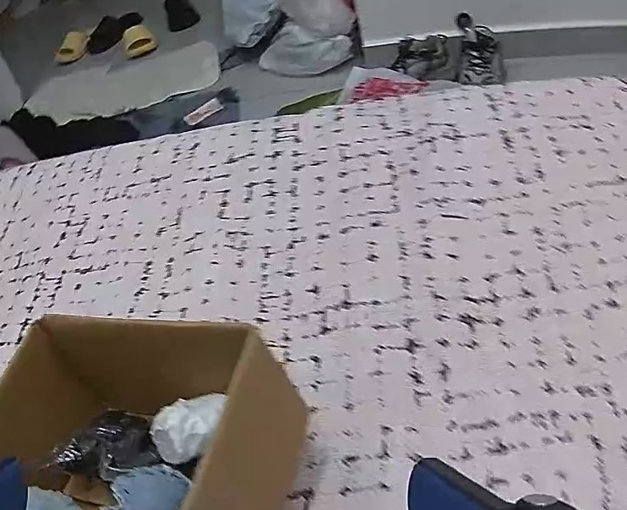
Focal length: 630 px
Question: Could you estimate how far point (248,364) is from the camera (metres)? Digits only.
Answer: 0.282

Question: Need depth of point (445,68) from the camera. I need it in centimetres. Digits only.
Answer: 137.5

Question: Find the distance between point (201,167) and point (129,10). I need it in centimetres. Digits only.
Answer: 198.7

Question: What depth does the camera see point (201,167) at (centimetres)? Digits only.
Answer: 60.1

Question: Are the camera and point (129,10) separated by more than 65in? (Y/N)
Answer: Y

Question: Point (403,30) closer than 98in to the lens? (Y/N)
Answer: Y

